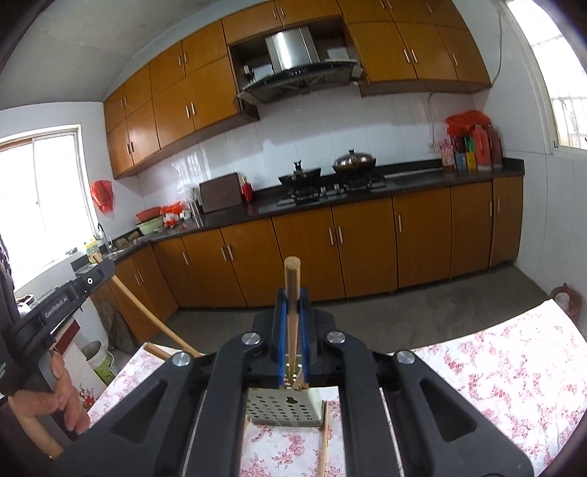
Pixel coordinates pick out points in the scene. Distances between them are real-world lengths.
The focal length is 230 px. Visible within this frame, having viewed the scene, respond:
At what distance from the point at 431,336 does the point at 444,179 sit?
0.96m

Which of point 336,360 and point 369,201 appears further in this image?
point 369,201

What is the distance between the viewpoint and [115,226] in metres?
1.76

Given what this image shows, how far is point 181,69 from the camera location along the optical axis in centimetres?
128.2

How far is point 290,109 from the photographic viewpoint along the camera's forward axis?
5.388 feet

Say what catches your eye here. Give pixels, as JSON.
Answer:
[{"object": "bench", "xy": [495, 367]}]

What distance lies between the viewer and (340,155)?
67.14 inches

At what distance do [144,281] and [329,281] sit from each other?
145.0 centimetres

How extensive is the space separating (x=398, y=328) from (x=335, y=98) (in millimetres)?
1737

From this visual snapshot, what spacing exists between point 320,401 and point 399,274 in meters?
1.28

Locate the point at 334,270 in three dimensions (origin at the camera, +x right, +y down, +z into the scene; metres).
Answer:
(0.269, 0.201, 1.449)

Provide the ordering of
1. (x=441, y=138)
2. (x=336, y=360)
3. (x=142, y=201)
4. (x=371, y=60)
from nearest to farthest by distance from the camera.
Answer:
1. (x=336, y=360)
2. (x=371, y=60)
3. (x=441, y=138)
4. (x=142, y=201)

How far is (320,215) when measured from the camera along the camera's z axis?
1.34m

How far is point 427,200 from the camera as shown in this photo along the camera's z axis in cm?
117.5

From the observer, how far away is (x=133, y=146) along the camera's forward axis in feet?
5.23

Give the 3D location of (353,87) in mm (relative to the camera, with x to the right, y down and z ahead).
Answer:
(491, -1240, 1485)

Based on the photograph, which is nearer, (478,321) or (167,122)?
(478,321)

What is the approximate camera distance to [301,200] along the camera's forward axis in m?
1.44
